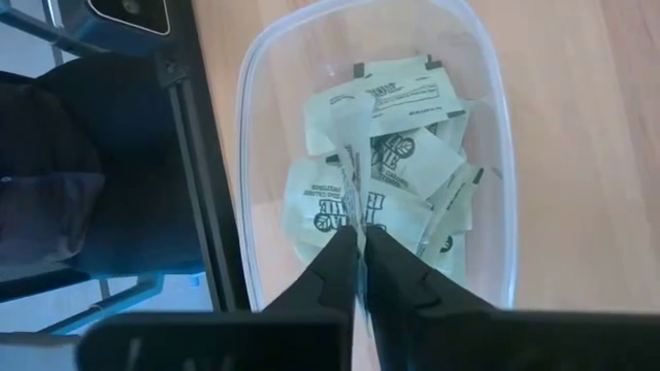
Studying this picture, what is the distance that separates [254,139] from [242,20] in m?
0.07

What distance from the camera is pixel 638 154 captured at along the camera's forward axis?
4.54 inches

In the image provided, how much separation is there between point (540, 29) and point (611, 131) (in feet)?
0.15

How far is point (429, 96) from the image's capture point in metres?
0.13

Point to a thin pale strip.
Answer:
(351, 191)

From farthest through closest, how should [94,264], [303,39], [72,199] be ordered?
[94,264] > [72,199] > [303,39]

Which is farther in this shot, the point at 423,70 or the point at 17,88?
the point at 17,88

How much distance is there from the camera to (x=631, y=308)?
0.12 meters

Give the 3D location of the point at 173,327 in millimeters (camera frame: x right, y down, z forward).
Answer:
(-16, 14, 34)

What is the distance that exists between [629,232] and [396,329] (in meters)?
0.10

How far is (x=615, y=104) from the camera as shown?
0.12 meters

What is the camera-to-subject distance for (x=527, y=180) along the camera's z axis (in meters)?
0.13

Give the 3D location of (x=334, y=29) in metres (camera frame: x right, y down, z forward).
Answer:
(0.002, -0.077, 0.163)

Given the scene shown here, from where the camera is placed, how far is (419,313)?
6.0 cm

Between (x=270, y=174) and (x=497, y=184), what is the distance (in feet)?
0.38

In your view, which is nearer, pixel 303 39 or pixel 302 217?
pixel 302 217

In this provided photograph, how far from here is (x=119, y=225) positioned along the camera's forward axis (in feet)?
1.79

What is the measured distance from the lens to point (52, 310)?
1.32 m
